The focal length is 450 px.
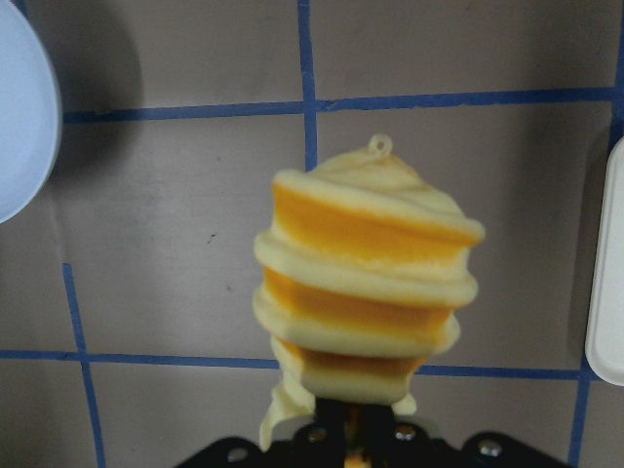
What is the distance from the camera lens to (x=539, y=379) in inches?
15.92

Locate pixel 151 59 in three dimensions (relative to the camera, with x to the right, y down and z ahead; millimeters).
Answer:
(-135, -145, 378)

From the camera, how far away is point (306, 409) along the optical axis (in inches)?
5.65

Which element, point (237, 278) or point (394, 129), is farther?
point (237, 278)

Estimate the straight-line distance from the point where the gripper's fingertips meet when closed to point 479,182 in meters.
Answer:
0.261

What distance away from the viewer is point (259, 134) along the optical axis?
38.2cm

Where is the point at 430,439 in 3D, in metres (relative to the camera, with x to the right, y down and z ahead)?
(0.029, 0.051, 0.112)

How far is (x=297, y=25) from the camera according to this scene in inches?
13.99

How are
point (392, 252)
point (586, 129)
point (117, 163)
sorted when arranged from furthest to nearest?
point (117, 163)
point (586, 129)
point (392, 252)

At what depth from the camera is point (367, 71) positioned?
0.357 metres

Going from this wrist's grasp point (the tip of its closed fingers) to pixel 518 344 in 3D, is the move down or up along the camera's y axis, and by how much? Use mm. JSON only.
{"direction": "down", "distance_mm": 40}

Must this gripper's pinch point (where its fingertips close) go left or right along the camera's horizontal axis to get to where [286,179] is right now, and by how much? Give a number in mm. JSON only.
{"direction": "left", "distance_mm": 20}

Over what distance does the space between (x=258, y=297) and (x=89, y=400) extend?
1.423 feet

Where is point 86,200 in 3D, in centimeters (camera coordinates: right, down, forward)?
(-21.1, -3.1, 42.0)

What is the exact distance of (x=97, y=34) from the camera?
0.378 meters

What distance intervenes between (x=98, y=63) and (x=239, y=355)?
0.290m

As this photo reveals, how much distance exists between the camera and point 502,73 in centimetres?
34.5

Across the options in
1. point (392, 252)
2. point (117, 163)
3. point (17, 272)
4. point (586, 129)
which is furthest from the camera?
point (17, 272)

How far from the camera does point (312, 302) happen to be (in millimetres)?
132

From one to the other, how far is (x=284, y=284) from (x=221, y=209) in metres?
0.282

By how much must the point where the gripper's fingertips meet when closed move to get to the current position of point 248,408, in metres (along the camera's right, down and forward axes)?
(-0.078, 0.117, 0.294)

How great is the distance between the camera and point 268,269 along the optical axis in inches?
5.40

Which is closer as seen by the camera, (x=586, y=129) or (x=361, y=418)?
(x=361, y=418)

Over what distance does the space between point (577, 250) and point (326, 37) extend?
266 millimetres

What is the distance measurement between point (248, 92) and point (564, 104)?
24.7cm

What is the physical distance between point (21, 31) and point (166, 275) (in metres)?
0.242

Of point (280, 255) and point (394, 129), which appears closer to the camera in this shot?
point (280, 255)
